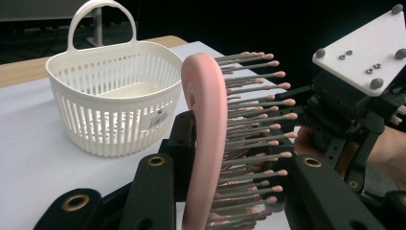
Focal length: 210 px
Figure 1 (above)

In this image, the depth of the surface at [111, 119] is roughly 0.217m.
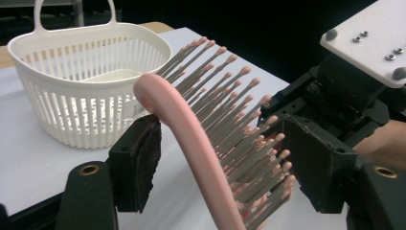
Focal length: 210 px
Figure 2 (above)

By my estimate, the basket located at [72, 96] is 0.182m from the camera.
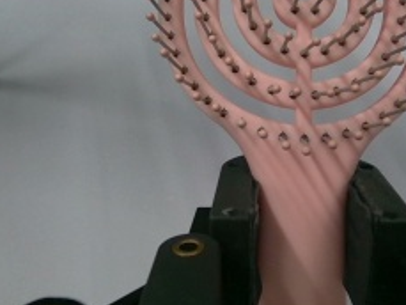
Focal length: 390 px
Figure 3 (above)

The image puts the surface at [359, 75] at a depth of 0.072m.
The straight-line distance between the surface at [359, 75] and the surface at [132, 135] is 0.197m.
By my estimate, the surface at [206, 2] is 0.076m from the camera.
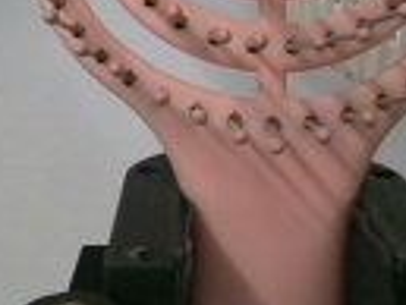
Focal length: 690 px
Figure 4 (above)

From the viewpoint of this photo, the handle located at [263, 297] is 0.083m away.
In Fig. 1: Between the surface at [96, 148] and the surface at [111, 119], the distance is 0.059m.
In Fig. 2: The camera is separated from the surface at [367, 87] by 0.135m.
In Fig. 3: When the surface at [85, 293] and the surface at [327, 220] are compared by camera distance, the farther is the surface at [85, 293].
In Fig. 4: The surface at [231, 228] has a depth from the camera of 0.083m.
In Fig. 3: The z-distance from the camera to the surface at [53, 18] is 0.358m.
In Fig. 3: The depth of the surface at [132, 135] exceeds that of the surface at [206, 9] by 0.178m.
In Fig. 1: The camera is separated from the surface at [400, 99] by 0.162m.
